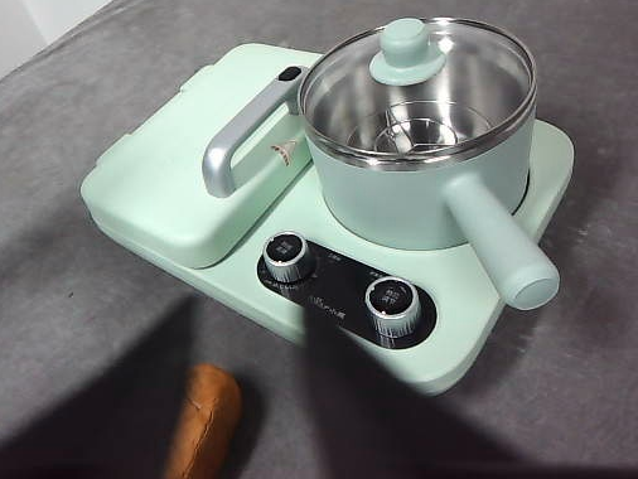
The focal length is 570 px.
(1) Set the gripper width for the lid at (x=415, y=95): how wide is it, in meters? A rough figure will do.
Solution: Probably around 0.10 m.
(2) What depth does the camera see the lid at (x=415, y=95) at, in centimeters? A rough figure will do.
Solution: Looks like 41 cm.
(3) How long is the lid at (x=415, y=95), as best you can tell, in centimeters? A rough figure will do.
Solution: 16 cm end to end.
